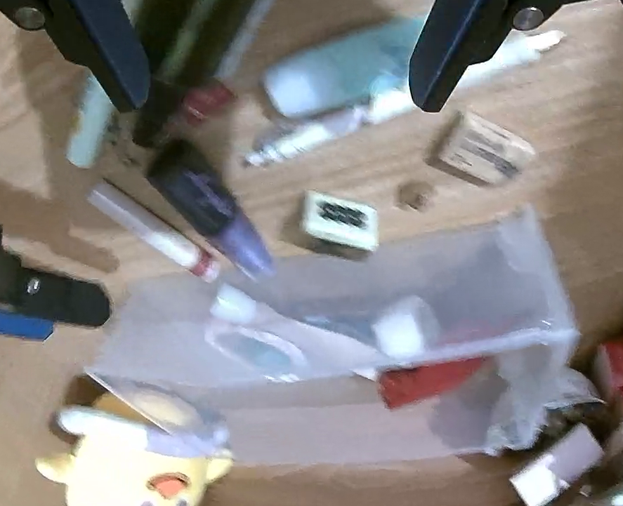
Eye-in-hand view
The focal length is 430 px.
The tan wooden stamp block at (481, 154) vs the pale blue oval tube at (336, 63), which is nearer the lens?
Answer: The pale blue oval tube
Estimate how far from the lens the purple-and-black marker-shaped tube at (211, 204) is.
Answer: About 19.1 cm
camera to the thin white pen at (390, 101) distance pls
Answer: About 16.1 cm
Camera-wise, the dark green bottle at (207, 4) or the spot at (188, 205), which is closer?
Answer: The dark green bottle at (207, 4)
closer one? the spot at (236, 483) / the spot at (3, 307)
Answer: The spot at (3, 307)
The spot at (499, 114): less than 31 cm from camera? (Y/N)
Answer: Y
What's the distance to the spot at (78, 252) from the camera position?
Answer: About 26.2 cm
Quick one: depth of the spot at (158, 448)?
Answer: About 33.2 cm
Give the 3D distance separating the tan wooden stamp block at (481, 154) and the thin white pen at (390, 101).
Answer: About 4.8 cm
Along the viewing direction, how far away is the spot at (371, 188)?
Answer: About 20.6 cm
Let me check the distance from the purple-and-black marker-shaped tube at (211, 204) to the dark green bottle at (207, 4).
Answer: About 9.8 cm
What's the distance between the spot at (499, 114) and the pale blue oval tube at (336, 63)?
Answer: About 7.7 cm
